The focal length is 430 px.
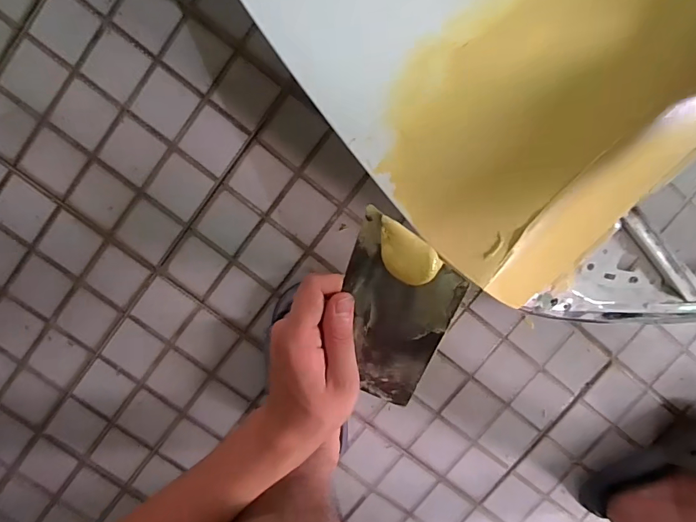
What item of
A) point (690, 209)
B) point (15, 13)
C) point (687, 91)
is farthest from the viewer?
point (690, 209)

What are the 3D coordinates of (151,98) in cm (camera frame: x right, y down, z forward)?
(-26.4, -21.3, 57.0)

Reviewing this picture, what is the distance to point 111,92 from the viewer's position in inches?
22.25

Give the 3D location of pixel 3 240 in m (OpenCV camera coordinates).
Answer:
(-0.481, -0.027, 0.564)

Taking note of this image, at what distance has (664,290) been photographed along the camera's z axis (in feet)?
1.881

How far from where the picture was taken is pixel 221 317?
1.977 feet

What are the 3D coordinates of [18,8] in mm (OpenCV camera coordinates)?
(-423, -320, 545)

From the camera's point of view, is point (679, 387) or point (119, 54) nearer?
point (119, 54)

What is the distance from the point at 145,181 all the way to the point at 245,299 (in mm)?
209

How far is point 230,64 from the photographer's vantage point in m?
0.580

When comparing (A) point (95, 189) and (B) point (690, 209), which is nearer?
(A) point (95, 189)

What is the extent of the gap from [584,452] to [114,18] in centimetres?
92.6

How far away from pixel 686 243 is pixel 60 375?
3.055ft

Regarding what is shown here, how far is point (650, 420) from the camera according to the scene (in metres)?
0.695

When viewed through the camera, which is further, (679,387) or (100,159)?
(679,387)

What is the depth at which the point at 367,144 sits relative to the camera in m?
0.410

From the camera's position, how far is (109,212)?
579mm

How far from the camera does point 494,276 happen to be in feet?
1.515

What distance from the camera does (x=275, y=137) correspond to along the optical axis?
586 mm

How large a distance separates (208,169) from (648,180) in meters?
0.516

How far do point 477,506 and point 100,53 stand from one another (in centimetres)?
86.0

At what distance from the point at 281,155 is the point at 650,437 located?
710mm

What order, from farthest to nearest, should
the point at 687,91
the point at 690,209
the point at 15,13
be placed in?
the point at 690,209, the point at 15,13, the point at 687,91
